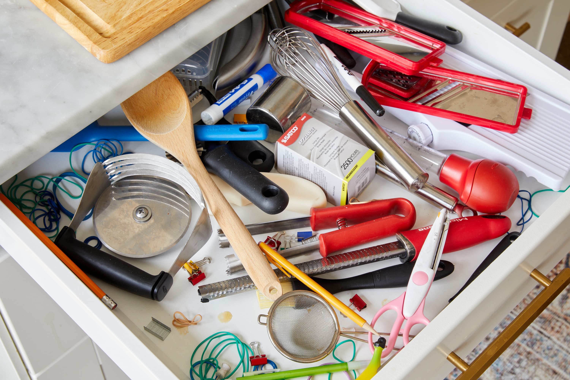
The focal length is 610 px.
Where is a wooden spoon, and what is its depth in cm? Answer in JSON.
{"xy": [179, 141], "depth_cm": 76.6}
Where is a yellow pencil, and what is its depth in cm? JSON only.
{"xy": [316, 287], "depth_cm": 68.2}
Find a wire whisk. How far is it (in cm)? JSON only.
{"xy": [338, 99], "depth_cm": 83.1}
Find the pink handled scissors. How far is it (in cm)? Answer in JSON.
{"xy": [416, 286], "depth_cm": 65.8}
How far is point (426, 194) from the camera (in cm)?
77.6
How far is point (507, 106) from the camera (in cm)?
80.1
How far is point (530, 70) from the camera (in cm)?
81.7
